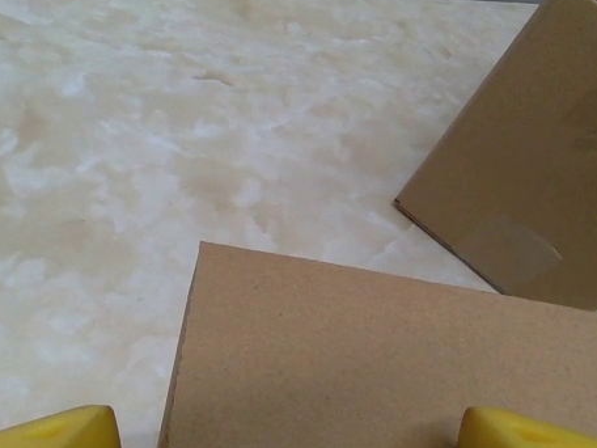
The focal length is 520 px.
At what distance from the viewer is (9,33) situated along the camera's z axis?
350mm

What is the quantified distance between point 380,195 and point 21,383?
24.1 centimetres

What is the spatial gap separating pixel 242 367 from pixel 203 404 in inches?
0.41

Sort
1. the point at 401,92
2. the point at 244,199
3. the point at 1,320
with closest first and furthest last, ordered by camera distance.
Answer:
the point at 1,320, the point at 244,199, the point at 401,92

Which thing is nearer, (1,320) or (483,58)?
(1,320)

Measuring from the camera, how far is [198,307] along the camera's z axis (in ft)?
0.343

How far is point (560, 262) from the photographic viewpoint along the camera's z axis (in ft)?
0.960

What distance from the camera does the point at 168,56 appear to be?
0.379 m

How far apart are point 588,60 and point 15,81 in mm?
324

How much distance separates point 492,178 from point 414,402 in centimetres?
21.5

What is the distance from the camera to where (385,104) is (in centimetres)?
41.4

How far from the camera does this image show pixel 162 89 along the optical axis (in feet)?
1.175

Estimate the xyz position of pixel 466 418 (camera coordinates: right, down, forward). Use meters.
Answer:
(0.030, 0.034, 0.090)

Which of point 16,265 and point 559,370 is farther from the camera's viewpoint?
point 16,265

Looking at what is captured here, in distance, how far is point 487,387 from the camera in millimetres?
108

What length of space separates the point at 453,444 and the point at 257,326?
0.148 feet

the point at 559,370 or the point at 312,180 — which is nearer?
the point at 559,370

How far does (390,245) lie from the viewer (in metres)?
0.332

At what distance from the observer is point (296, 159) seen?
35.4cm

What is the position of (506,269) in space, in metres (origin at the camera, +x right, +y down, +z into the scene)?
(0.128, 0.028, 0.319)

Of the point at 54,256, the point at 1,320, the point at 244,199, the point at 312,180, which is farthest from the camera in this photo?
the point at 312,180

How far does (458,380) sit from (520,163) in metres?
0.198

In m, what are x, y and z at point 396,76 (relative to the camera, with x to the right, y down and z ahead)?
(0.081, -0.123, 0.440)
